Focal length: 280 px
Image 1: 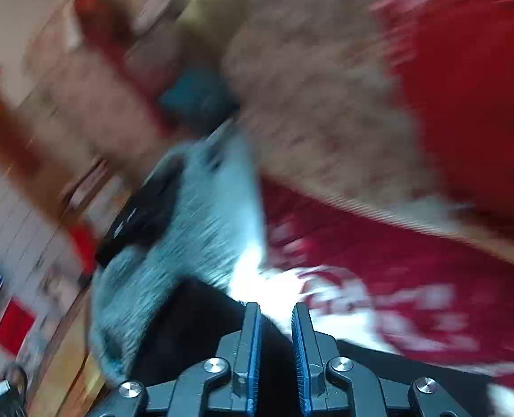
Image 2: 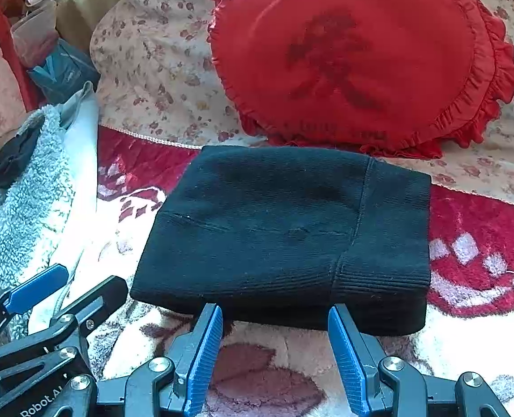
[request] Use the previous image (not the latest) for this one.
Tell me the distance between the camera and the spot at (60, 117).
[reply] Approximately 1.25 m.
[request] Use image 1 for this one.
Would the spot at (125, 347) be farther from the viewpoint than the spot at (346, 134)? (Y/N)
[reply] N.
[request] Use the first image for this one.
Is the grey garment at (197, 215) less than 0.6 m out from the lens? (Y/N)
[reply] Y.
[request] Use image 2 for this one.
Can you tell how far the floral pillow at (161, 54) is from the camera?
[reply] Somewhere near 0.53 m.
